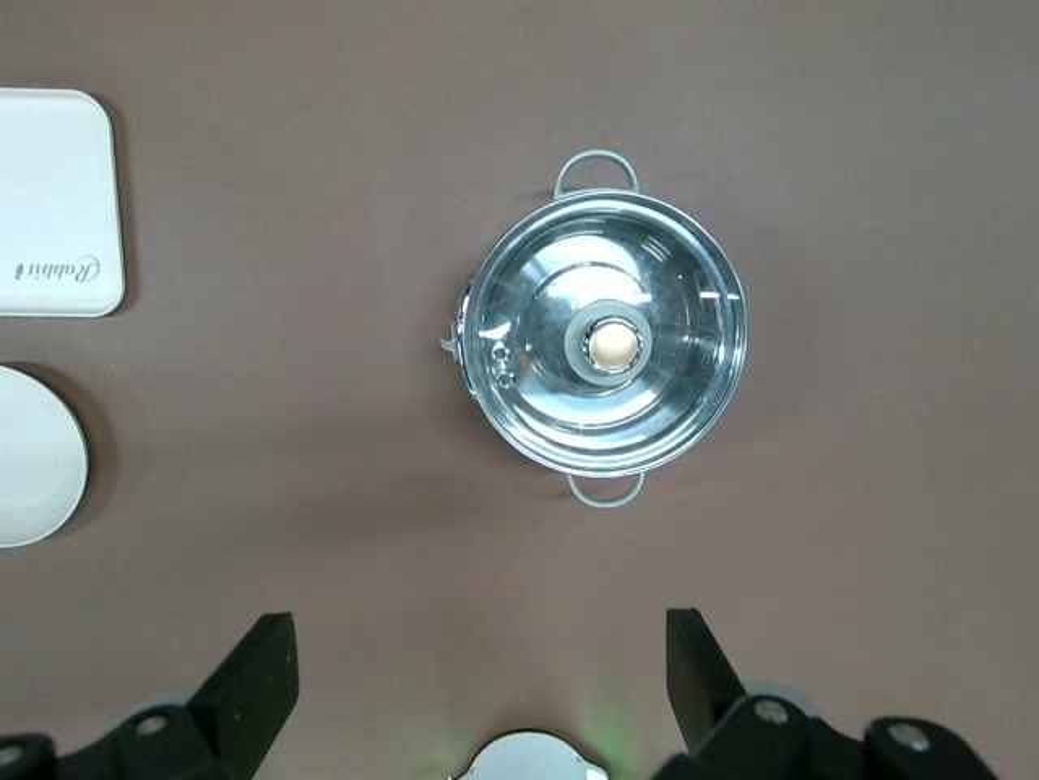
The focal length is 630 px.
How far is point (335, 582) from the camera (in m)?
0.705
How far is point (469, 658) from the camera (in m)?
0.722
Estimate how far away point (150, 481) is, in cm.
68.3
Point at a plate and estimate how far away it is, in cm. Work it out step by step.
Location: (41, 434)
Edge pixels: (43, 385), (43, 537)
Span in the image = 537 - 385 = 152 px
Real span ≈ 16.3 cm
Distance from the camera = focal length * real span / span in the image = 630 * 16.3 / 152 = 67.6 cm
